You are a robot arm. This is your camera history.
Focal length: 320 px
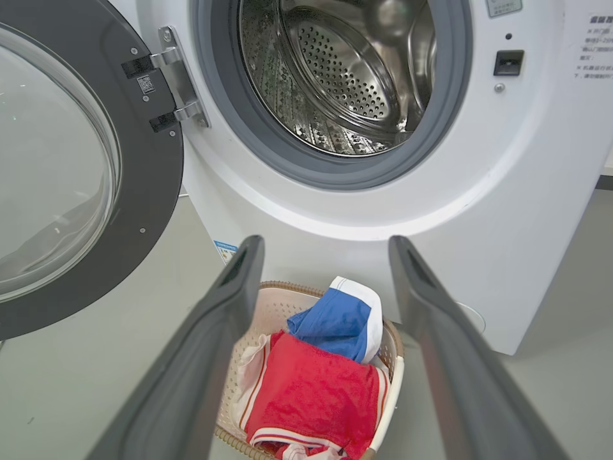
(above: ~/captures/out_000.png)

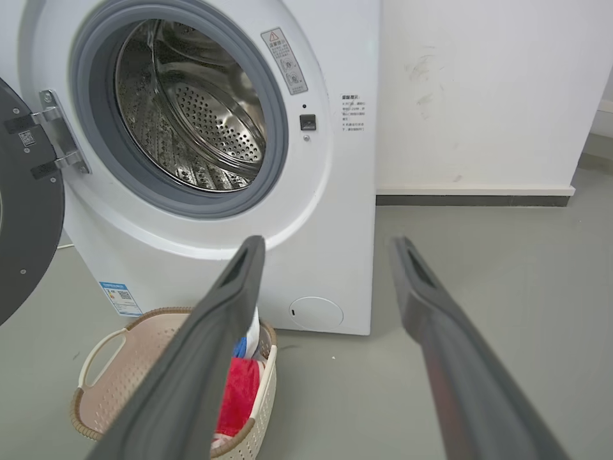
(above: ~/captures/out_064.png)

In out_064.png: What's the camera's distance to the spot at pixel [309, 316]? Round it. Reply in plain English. It's about 0.67 metres away.
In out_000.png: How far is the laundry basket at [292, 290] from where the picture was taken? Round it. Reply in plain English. Around 0.56 metres.
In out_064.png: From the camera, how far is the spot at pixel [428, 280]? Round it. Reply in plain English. It's 0.09 metres away.
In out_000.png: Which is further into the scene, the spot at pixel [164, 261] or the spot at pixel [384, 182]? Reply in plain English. The spot at pixel [164, 261] is further.
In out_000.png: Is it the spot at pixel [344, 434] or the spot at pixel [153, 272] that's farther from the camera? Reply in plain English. It would be the spot at pixel [153, 272].
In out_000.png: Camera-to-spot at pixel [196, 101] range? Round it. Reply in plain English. 0.47 metres.
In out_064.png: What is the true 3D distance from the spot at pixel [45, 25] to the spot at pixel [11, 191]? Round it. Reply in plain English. Roughly 0.24 metres.
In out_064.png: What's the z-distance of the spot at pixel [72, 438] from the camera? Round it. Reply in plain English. Roughly 0.59 metres from the viewpoint.
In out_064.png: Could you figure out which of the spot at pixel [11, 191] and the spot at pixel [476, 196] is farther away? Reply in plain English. The spot at pixel [476, 196] is the farther one.
